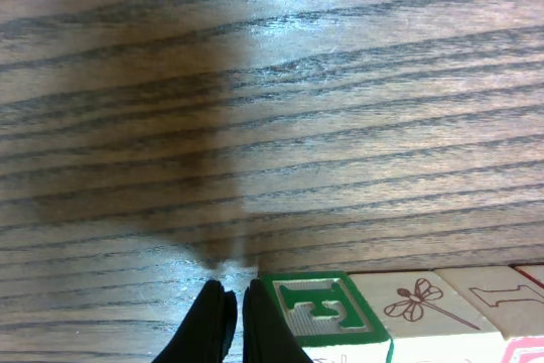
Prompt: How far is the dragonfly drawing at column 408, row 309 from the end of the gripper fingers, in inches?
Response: 2.1 in.

